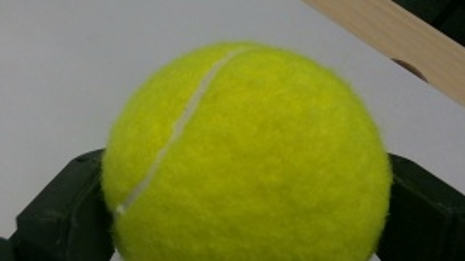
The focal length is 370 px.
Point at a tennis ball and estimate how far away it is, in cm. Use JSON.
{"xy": [246, 174], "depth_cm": 6.5}
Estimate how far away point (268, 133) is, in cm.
6.6
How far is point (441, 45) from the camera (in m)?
0.320
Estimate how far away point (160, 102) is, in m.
0.072
